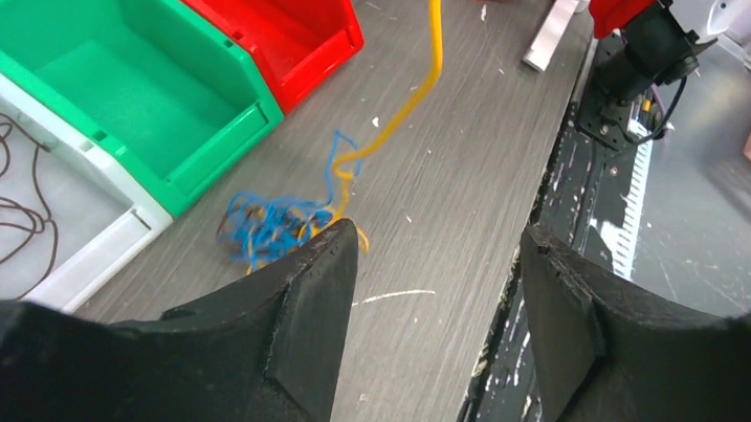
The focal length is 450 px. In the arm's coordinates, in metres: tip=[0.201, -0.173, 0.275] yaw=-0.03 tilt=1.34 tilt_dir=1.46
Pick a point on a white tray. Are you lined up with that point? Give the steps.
White tray: pixel (93, 212)
Spot straight below the gripper: (328, 327)
Gap right in the picture ≈ -0.184 m
Gap up in the picture ≈ 0.073 m
Picture right, in the arm's axes = (cos(yaw), sin(yaw)) = (cos(-0.03), sin(-0.03)) = (1.000, -0.030)
Picture up, in the arm's axes = (-sin(yaw), cos(yaw)) = (0.030, 1.000)
Move = gap right × picture right + gap up × picture up = -0.184 × (1.000, -0.030) + 0.073 × (0.030, 1.000) = (-0.182, 0.079) m
Target = tip + move = (0.201, -0.173) + (-0.182, 0.079) = (0.019, -0.094) m
Length of the move = √((-0.182)² + 0.079²) = 0.198 m
Lined up (within 0.02 m)? 0.198 ≥ 0.02, so no
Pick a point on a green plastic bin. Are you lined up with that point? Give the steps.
Green plastic bin: pixel (112, 52)
Spot straight below the gripper: (328, 327)
Gap right in the picture ≈ -0.211 m
Gap up in the picture ≈ 0.215 m
Picture right, in the arm's axes = (cos(yaw), sin(yaw)) = (cos(-0.03), sin(-0.03)) = (1.000, -0.030)
Picture up, in the arm's axes = (-sin(yaw), cos(yaw)) = (0.030, 1.000)
Move = gap right × picture right + gap up × picture up = -0.211 × (1.000, -0.030) + 0.215 × (0.030, 1.000) = (-0.205, 0.221) m
Target = tip + move = (0.201, -0.173) + (-0.205, 0.221) = (-0.004, 0.048) m
Length of the move = √((-0.205)² + 0.221²) = 0.301 m
Lined up (within 0.02 m)? 0.301 ≥ 0.02, so no
